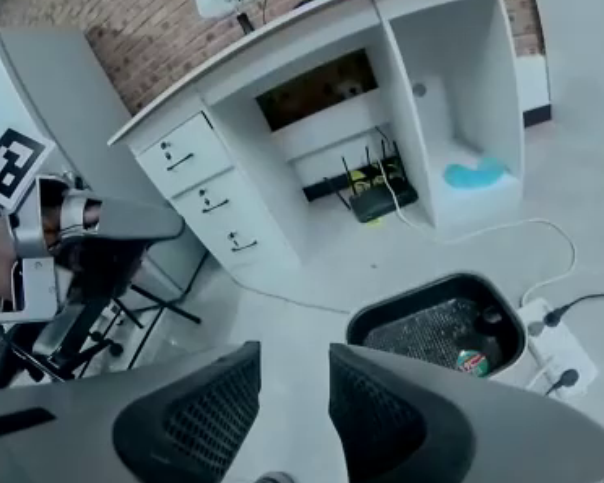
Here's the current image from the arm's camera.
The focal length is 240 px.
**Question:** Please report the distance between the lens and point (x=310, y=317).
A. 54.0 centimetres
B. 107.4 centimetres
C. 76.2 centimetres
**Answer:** C

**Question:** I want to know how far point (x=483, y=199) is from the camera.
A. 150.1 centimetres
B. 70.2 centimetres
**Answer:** B

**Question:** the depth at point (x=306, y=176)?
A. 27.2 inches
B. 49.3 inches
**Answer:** B

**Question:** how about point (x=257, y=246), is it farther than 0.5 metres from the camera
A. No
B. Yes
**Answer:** B

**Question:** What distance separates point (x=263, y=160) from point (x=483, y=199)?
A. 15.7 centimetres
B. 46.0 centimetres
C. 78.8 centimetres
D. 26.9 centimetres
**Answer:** C

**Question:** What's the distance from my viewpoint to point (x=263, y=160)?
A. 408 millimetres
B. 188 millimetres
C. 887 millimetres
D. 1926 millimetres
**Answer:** C

